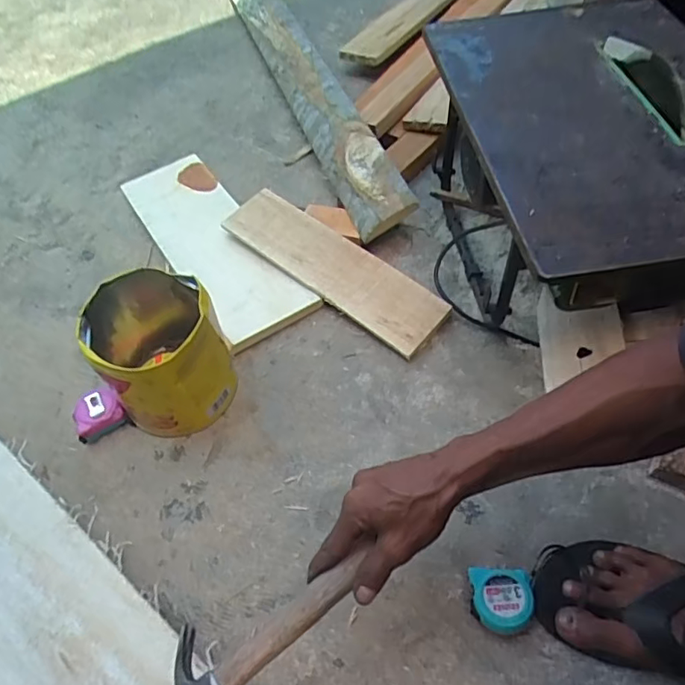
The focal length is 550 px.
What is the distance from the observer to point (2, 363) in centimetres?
78.0

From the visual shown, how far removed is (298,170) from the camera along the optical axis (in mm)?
985

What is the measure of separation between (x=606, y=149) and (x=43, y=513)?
0.734 m

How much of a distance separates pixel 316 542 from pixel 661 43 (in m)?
0.708

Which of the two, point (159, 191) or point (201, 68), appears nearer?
point (159, 191)

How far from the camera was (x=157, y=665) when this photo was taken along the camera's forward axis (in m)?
0.525

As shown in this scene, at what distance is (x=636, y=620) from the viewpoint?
0.497 metres

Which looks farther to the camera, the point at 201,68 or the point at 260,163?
the point at 201,68

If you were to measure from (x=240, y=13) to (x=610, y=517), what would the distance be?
1320 mm

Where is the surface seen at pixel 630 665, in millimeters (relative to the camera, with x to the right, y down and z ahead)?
(266, 299, 507)

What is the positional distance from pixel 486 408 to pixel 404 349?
131 mm

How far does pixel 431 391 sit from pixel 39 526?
0.485 meters

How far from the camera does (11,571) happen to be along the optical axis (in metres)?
0.589

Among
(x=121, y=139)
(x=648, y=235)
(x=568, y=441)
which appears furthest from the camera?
(x=121, y=139)

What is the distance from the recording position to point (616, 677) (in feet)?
1.659

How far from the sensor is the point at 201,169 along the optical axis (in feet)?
3.186

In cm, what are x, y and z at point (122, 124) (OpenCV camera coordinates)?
(-44.0, -43.6, 109.4)

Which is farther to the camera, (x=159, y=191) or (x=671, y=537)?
(x=159, y=191)

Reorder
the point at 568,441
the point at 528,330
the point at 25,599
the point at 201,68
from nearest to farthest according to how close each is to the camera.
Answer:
the point at 568,441 → the point at 25,599 → the point at 528,330 → the point at 201,68

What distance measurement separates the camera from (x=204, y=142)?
1067mm

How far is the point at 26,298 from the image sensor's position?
0.845 meters

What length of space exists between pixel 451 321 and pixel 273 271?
0.885 feet

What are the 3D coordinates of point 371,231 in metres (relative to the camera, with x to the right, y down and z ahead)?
(0.043, -0.165, 0.818)
